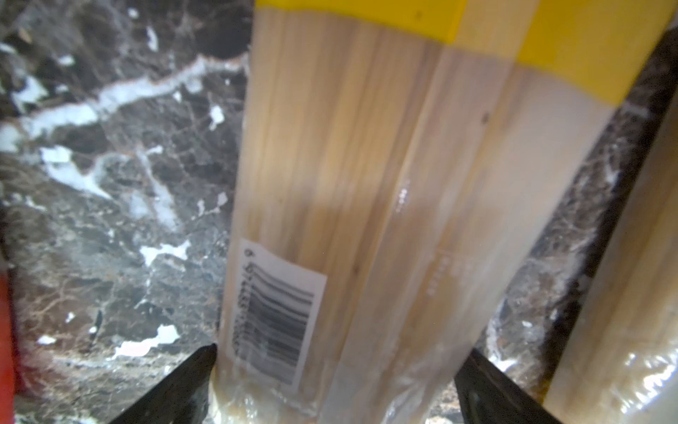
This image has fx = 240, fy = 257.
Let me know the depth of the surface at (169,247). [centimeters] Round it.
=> 9 cm
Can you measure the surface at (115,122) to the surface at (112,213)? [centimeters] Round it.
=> 3 cm
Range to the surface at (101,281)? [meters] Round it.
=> 0.09 m
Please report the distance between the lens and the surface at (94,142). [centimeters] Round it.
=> 7 cm
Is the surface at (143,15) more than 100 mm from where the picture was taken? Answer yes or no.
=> No
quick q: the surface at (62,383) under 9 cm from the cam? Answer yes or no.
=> No
